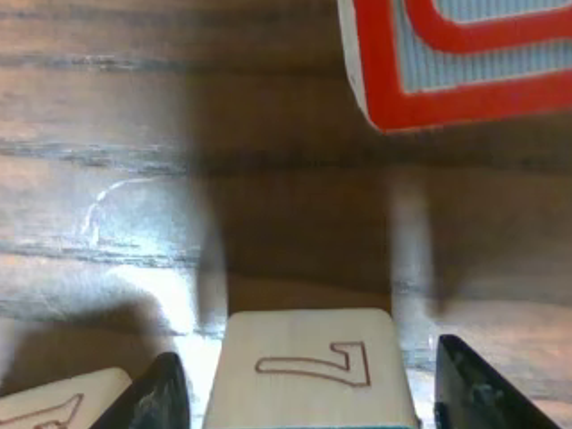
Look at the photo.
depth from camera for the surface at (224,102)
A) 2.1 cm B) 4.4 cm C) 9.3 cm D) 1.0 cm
C
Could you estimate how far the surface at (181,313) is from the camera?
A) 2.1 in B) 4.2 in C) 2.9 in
B
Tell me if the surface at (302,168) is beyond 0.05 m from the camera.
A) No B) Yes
B
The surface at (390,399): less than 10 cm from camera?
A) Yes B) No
A
